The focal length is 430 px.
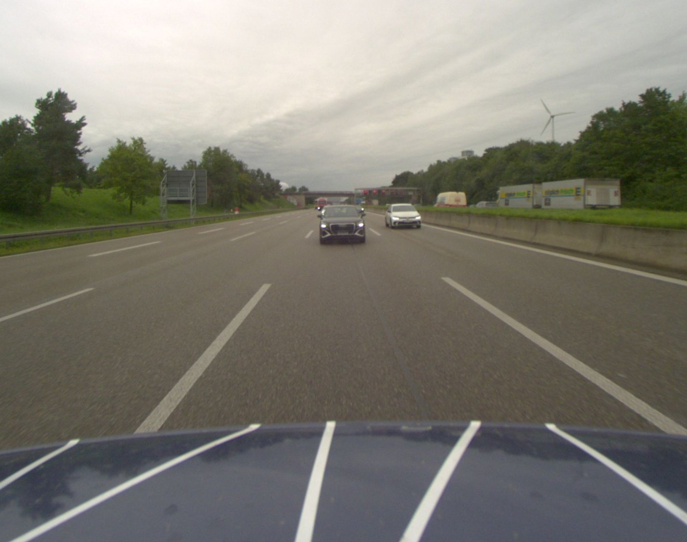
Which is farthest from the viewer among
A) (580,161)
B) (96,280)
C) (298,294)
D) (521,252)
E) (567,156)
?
(567,156)

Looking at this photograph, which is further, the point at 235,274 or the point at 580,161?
the point at 580,161

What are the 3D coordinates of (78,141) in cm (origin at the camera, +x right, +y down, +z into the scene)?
(-2561, -1252, 3913)

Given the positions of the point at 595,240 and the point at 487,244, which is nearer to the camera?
the point at 595,240

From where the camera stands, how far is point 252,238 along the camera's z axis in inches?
844

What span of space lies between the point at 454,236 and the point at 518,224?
3691mm

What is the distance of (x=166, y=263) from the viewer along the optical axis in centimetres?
1332

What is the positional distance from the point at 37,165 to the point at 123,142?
15.8 meters

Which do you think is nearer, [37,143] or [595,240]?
[595,240]

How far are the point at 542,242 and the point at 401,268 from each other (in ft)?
19.0

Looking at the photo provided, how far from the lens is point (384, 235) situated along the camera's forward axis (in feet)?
69.4

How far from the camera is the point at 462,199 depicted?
133ft

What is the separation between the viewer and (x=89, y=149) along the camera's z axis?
119ft

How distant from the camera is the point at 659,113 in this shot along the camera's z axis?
5253cm

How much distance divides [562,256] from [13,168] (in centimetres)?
3769

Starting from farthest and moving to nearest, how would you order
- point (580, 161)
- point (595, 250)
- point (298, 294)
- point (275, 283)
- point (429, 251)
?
point (580, 161)
point (429, 251)
point (595, 250)
point (275, 283)
point (298, 294)

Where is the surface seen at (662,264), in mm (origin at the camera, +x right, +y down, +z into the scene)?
(6393, -192, 8865)

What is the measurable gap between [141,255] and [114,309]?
8742 millimetres

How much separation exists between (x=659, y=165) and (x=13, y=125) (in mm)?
86240

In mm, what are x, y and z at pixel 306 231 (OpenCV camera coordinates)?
(-2314, -2471, 25646)

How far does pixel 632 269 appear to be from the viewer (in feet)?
31.3

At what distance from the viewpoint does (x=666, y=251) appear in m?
8.83

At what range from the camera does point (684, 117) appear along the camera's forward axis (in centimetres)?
5146
